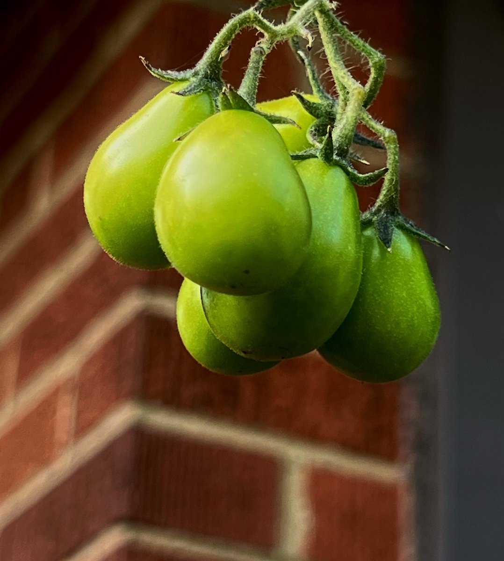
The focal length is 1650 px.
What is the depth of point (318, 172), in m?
0.43
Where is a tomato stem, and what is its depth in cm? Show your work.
Location: (254, 70)
Edges: (246, 99), (264, 39)
Span in pixels = √((264 - 246)² + (99 - 39)²) = 63 px
Physical span ≈ 1.6 cm
Distance = focal length × physical span / span in pixels = 1650 × 1.6 / 63 = 41.9 cm
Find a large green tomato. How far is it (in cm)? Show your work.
Location: (307, 288)
Edges: (252, 356), (355, 191)
Span in pixels = √((355 - 252)² + (356 - 191)²) = 195 px
Physical span ≈ 5.0 cm
Distance = focal length × physical span / span in pixels = 1650 × 5.0 / 195 = 42.3 cm
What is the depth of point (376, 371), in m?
0.45
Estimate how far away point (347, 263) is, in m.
0.42
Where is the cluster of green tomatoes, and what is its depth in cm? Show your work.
Location: (258, 240)
Edges: (109, 136), (423, 358)
Span in pixels = √((423 - 109)² + (358 - 136)²) = 385 px
Physical span ≈ 9.9 cm
Distance = focal length × physical span / span in pixels = 1650 × 9.9 / 385 = 42.4 cm
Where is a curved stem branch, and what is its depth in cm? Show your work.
Location: (392, 164)
Edges: (365, 110), (393, 212)
Span in pixels = √((393 - 365)² + (212 - 110)²) = 106 px
Physical span ≈ 2.9 cm
Distance = focal length × physical span / span in pixels = 1650 × 2.9 / 106 = 45.1 cm
